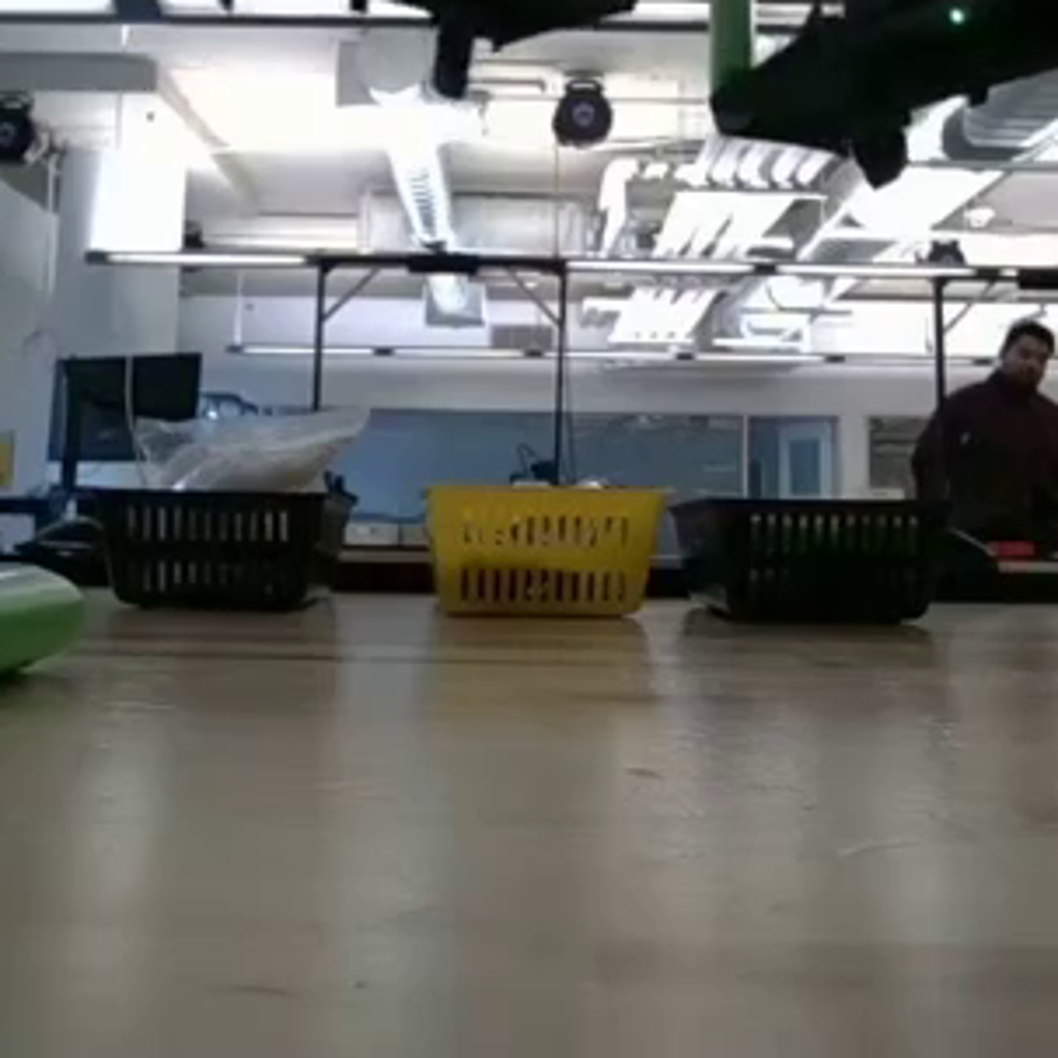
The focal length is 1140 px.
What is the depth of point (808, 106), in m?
0.626
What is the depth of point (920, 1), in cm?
62.2
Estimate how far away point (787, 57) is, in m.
0.634
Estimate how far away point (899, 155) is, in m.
0.690
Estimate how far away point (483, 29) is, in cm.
60.9
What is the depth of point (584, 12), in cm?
59.5
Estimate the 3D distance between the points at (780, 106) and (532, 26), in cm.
14.6
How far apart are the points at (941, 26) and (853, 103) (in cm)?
6.7
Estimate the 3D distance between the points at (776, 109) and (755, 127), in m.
0.033
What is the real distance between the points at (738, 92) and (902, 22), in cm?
9.3
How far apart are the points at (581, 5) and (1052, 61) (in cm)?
25.4
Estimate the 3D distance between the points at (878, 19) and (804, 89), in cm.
7.5
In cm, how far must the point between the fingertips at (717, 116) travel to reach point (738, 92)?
2.3
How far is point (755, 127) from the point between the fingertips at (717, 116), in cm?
2.3
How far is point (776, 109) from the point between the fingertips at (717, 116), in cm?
4.2
